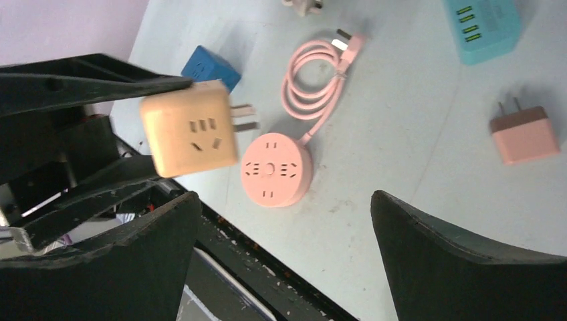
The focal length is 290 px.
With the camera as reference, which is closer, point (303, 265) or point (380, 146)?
point (380, 146)

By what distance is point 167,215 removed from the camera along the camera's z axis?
0.110 m

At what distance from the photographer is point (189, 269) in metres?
0.480

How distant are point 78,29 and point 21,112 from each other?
0.618 meters

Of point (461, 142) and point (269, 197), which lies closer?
point (461, 142)

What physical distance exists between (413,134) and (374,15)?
6.47 inches

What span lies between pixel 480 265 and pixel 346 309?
322mm

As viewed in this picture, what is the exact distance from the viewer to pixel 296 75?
16.38 inches

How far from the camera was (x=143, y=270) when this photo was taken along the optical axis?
91 millimetres

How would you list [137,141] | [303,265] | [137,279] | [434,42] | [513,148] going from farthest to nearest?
[137,141]
[303,265]
[434,42]
[513,148]
[137,279]

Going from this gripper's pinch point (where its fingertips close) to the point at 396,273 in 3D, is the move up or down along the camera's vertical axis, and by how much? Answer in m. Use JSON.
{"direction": "down", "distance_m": 0.027}

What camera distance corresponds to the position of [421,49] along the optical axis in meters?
0.330

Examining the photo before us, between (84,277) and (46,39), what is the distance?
0.746 m

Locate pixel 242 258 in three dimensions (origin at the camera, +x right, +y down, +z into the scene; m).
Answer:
(-0.065, 0.146, 0.430)

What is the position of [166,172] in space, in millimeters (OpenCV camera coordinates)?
(-83, 8, 200)

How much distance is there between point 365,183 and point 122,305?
0.304m

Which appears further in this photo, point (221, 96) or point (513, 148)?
point (513, 148)

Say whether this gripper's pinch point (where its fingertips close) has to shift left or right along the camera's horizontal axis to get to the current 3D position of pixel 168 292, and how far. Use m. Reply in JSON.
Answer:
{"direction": "left", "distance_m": 0.044}

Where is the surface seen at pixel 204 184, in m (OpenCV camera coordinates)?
(-0.138, 0.041, 0.490)

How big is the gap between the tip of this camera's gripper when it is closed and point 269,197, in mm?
238

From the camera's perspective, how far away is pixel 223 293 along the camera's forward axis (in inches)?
17.22

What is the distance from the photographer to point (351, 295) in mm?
343

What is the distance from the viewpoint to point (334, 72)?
0.363m

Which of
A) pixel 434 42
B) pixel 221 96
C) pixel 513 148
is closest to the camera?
pixel 221 96

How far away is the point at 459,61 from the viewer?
30.9cm

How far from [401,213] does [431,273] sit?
26 millimetres

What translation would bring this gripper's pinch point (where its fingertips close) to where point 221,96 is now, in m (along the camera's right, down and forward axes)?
(-0.042, -0.061, 0.043)
